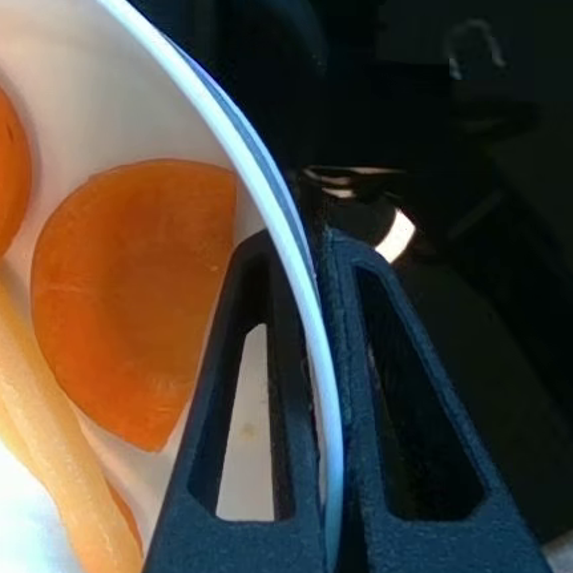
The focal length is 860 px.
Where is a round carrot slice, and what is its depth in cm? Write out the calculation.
Pixel: (133, 246)
Opposite edges: (88, 413), (157, 159)
Span in the image = √((157 − 88)² + (413 − 159)²) = 263 px
Physical span ≈ 4.3 cm
Depth = focal length × physical span ÷ span in the image = 860 × 4.3 ÷ 263 = 14.1 cm
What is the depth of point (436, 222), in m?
0.231
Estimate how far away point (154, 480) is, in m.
0.150
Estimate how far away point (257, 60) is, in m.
0.222
